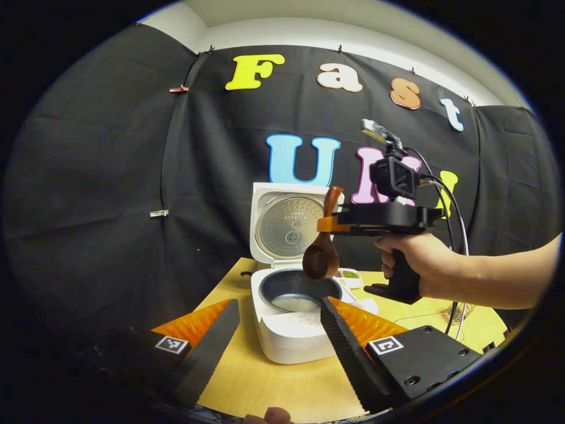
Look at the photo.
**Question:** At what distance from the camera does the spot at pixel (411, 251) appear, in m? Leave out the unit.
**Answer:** 0.190

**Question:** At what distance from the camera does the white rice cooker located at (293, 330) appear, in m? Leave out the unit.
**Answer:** 0.258

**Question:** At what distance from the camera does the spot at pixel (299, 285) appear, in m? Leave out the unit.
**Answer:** 0.505

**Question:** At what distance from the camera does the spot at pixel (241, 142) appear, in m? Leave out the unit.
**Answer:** 0.788

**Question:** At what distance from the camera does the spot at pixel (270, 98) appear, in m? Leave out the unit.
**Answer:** 0.733

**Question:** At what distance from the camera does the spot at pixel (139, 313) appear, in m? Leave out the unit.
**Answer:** 0.590

